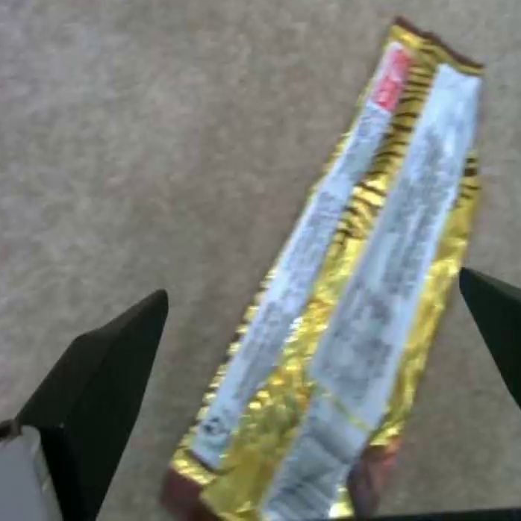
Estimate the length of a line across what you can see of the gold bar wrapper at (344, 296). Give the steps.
Actual span ~ 7.1 cm
Endpoints: (275, 261), (431, 340)
Span in pixels = sqrt((431 - 275)**2 + (340 - 261)**2) = 175 px
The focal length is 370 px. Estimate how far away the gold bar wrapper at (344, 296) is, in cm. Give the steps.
Depth = focal length * actual span / span in pixels = 370 * 7.1 / 175 = 15.0 cm
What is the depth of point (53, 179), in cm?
15.9
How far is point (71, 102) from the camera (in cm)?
16.9
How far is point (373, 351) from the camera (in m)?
0.146
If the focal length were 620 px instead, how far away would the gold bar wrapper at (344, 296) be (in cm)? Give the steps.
Depth = focal length * actual span / span in pixels = 620 * 7.1 / 175 = 25.2 cm
